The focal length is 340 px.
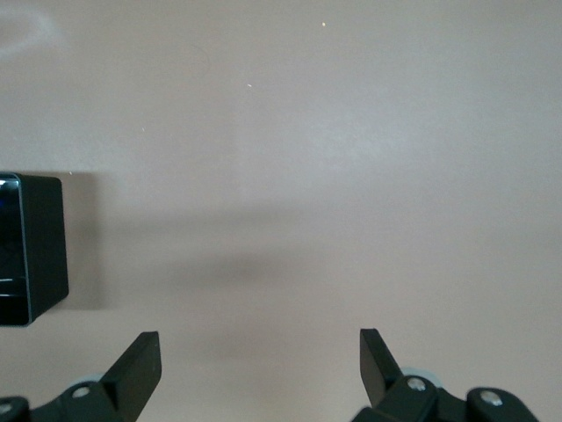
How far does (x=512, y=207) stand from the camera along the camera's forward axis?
0.563 m

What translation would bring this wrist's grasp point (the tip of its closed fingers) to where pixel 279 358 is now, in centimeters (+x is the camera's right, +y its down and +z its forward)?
(0.4, 20.6, 45.5)

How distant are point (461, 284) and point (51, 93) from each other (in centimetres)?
78.5

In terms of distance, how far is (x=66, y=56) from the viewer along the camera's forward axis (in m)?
0.577

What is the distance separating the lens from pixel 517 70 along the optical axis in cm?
53.8

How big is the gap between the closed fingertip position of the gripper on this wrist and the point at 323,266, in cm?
43.9

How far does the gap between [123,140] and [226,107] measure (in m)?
0.191

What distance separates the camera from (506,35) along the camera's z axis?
0.533 m

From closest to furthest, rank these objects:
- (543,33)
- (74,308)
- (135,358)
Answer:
(135,358), (543,33), (74,308)

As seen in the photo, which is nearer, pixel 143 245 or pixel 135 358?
pixel 135 358

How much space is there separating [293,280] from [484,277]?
1.076 ft

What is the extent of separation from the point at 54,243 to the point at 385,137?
1.942 feet

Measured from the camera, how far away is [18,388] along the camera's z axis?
657 mm

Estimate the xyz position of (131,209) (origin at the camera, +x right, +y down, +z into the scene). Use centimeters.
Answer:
(-27.0, -0.5, 60.2)

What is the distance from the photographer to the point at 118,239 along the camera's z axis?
610mm

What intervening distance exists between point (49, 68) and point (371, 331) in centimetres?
68.9

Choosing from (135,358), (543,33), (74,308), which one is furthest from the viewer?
(74,308)

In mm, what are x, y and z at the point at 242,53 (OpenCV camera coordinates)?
(-67, -263, 560)

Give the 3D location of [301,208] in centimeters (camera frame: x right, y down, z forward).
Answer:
(3.2, -0.6, 58.4)

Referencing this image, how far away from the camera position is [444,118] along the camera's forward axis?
0.553 m

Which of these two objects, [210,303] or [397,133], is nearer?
[397,133]

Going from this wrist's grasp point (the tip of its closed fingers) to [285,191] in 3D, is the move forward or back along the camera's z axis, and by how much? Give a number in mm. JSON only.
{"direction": "forward", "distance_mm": 419}

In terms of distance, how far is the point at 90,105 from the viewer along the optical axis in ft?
1.916

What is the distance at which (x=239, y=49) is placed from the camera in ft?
1.835

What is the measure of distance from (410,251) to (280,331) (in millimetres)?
269

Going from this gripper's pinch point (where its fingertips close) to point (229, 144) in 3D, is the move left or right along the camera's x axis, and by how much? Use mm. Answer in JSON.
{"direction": "left", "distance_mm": 80}

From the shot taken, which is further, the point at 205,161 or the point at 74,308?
the point at 74,308
